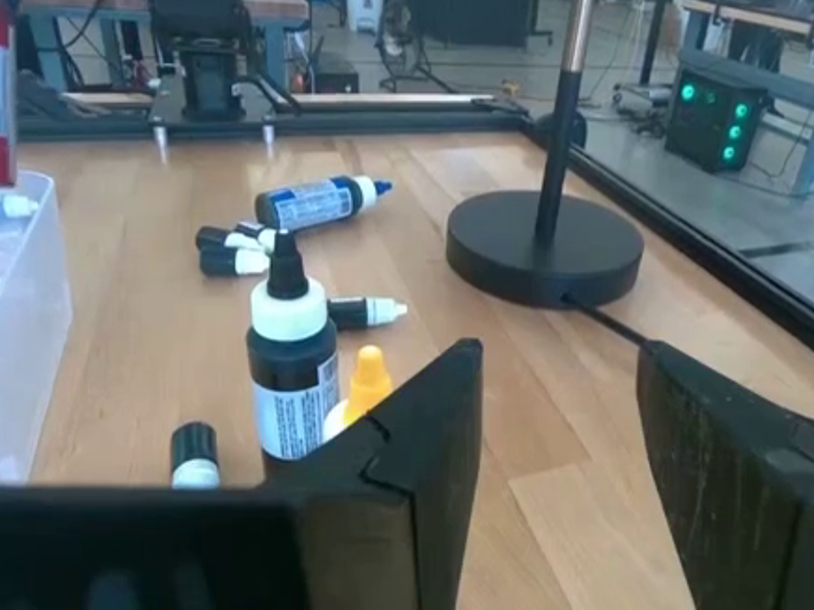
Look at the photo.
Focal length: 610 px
The approach depth from the fingertips to the yellow-tipped bottle at [370, 379] is about 48 mm.
Measured sideways from the fingers, the position of the yellow-tipped bottle at [370, 379] is 45 mm left.
